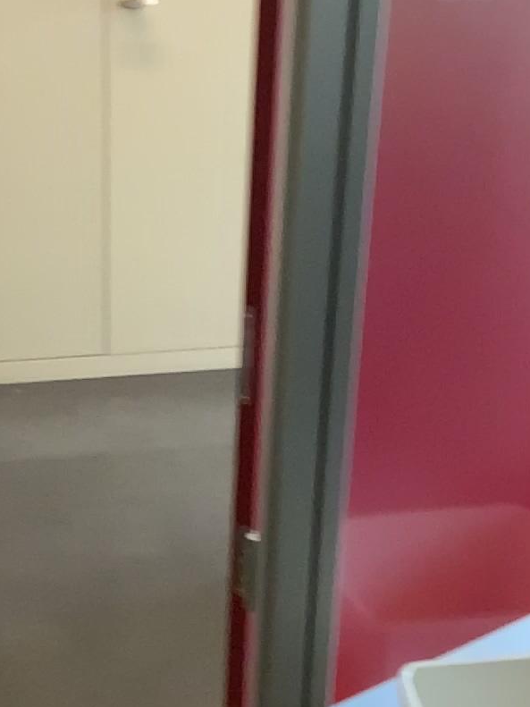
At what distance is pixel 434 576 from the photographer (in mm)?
2436

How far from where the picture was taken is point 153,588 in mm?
2775

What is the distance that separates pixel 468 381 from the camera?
2.31 m

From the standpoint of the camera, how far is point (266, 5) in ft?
5.57

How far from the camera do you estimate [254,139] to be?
176cm

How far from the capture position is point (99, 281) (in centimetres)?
356

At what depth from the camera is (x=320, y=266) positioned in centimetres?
181

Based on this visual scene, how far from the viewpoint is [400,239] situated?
2092 millimetres
